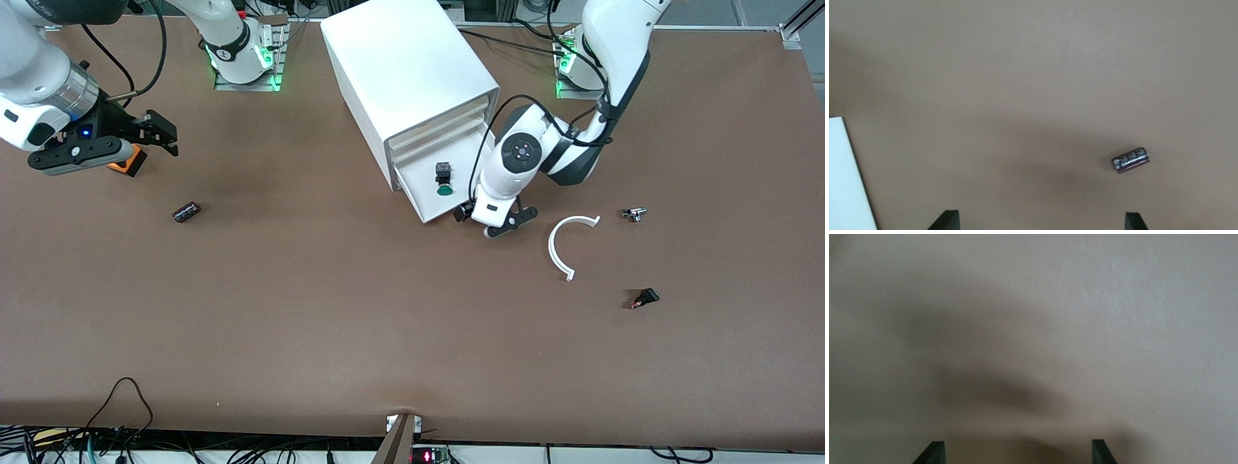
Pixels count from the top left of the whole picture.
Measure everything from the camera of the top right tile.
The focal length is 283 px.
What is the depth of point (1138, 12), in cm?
49.5
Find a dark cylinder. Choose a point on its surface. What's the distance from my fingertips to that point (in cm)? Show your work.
Where the fingertips would meet: pixel (1045, 219), depth ≈ 16.4 cm
Dark cylinder: pixel (1131, 159), depth ≈ 50.5 cm
Ahead = object depth − fingertip depth = 50.5 − 16.4 = 34.1 cm
Right of the fingertips ≈ 13.2 cm
Down from the fingertips ≈ 1.7 cm
Total distance = √(ahead² + right² + down²) = √(34.1² + 13.2² + 1.7²) = 36.6 cm
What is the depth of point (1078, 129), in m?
0.527
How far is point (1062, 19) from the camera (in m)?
0.500
